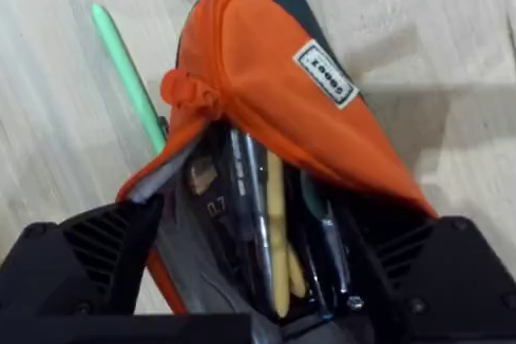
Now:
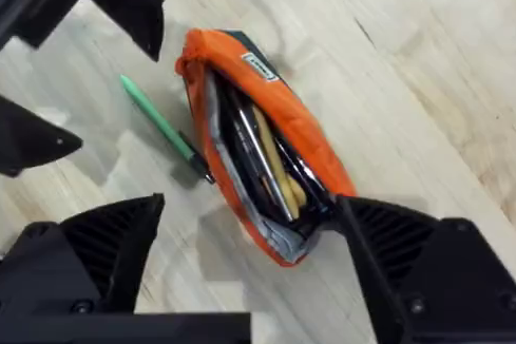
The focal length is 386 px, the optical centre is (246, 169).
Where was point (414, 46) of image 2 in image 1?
out of view
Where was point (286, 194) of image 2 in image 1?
[278, 276]
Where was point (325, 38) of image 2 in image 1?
[436, 37]
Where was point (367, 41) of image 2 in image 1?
[509, 65]
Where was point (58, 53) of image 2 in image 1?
out of view
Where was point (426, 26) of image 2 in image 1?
out of view
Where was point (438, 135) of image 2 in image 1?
out of view
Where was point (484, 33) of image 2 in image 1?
out of view
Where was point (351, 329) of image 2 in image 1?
out of view
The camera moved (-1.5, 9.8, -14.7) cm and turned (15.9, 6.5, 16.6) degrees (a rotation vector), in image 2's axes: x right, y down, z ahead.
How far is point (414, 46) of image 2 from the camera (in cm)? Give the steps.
Same point in image 1: out of view, so can't triangulate
Depth ≈ 38.4 cm
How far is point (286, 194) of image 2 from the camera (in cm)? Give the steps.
Same point in image 1: (278, 276)
Lens distortion: small
Without the rotation = (278, 276) rotated by (-15.9, -6.5, -16.6) degrees = (285, 392)
Parallax in y = 392 - 194 = 198 px
Pixels from centre = 392 - 169 = 223 px
Depth = (focal length * move down - pixels from centre * move ahead) / parallax = (386 * 9.8 - 223 * (-14.7)) / 198 = (3782.8 - (-3278.1)) / 198 = 7060.9 / 198 = 35.7 cm
